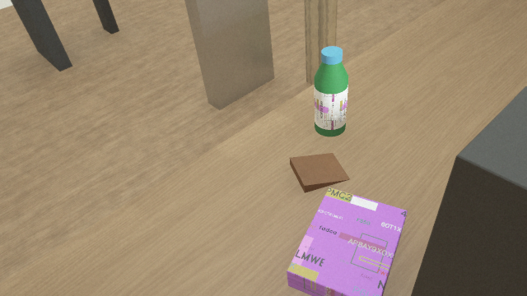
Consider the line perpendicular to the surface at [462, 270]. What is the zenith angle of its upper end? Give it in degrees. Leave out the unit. 90
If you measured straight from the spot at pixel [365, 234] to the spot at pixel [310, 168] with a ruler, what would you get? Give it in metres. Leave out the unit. 0.15
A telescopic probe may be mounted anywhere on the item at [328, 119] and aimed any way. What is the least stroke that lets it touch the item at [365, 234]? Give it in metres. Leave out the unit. 0.14
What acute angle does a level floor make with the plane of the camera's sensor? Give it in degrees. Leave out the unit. 48
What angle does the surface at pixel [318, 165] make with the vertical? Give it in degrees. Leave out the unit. 77
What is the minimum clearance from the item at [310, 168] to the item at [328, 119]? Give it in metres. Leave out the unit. 0.04
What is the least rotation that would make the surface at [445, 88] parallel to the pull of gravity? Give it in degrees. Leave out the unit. 90
